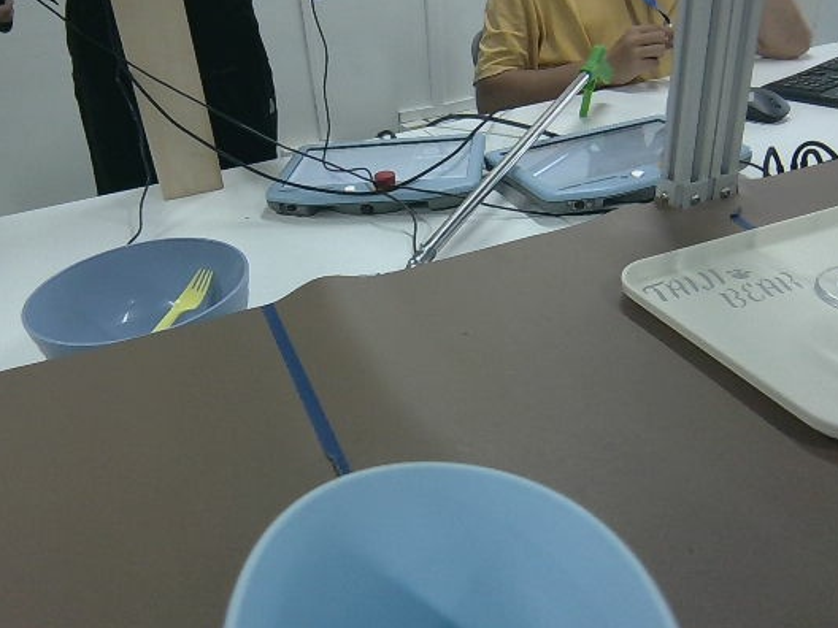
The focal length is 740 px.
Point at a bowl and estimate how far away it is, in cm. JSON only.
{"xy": [108, 298], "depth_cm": 70.7}
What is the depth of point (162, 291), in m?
0.726
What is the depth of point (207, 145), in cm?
108.5
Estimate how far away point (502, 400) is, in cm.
44.8
